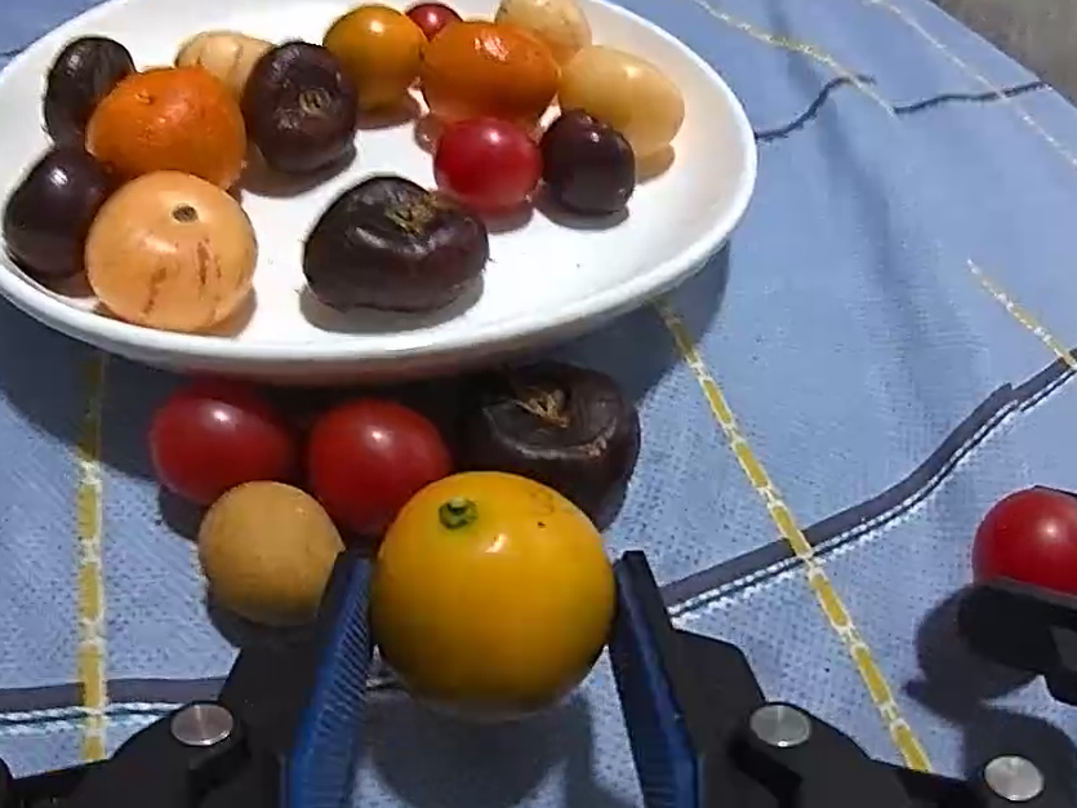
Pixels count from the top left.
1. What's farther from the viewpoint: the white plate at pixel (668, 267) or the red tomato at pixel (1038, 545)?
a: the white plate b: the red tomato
a
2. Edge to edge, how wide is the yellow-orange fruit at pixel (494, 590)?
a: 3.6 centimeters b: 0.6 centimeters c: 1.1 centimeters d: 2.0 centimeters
a
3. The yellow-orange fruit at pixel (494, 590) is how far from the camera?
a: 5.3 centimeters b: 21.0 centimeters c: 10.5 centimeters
c
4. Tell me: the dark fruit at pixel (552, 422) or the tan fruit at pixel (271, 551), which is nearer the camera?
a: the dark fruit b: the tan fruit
b
